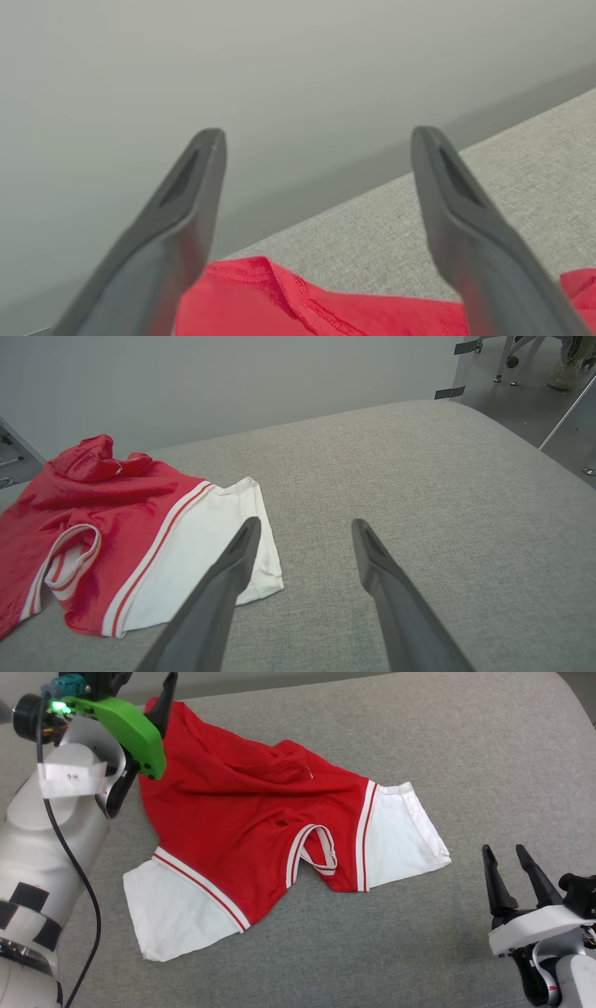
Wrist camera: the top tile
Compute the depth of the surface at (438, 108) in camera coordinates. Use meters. Roughly 0.541 meters from the viewpoint.
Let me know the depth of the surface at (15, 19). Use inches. Looks like 13.5 inches.
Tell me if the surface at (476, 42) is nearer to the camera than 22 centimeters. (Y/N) N
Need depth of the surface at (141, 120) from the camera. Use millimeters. It's about 441 millimeters away.
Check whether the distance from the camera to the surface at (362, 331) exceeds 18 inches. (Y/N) N
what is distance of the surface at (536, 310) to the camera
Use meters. The camera is 0.066 meters from the surface at (536, 310).
